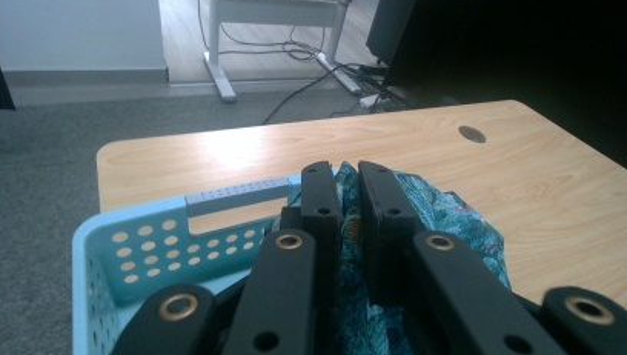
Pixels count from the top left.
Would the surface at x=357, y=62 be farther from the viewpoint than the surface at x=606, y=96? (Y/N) Y
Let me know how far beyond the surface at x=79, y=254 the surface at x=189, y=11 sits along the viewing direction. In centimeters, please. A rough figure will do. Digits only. 223
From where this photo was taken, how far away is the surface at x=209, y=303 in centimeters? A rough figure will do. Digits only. 6
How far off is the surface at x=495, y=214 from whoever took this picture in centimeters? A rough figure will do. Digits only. 42
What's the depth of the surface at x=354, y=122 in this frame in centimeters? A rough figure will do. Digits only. 52
